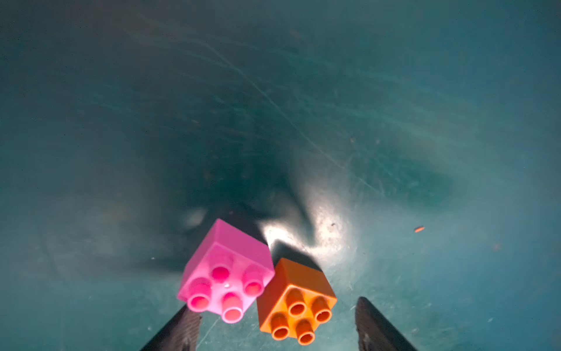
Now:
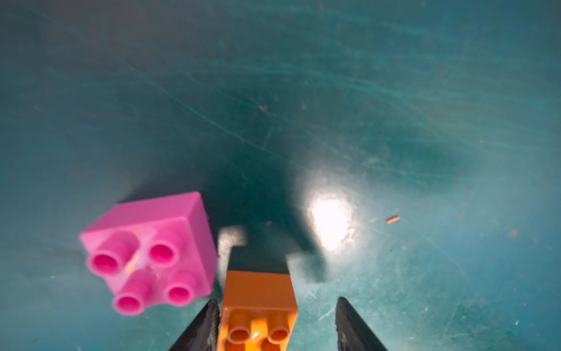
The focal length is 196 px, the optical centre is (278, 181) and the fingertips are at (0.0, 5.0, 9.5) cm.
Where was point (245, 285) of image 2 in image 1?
[298, 272]
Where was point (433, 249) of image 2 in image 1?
[441, 254]
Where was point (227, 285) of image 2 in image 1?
[285, 268]
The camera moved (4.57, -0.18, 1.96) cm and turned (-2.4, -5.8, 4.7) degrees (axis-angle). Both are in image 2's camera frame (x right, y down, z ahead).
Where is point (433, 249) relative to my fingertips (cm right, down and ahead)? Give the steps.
Same point in image 1: (441, 254)
Lens distortion: small
Without the rotation = (441, 254) rotated by (2.4, 5.8, -4.7) degrees = (481, 236)
Parallax in x = 481 - 433 = 48 px
Pixels from centre = 481 - 278 = 203 px
Depth = (focal length * move right - pixels from centre * move ahead) / parallax = (196 * 4.57 - 203 * 1.96) / 48 = (895.72 - 397.88) / 48 = 497.84 / 48 = 10.4 cm
Right of the camera: about 8.2 cm
Down from the camera: about 3.4 cm
From the fingertips = (right, down, depth) - fingertips = (8.2, 3.4, 10.4) - (0.0, 5.0, 9.5) = (8.2, -1.6, 0.9) cm
Between the fingers? no
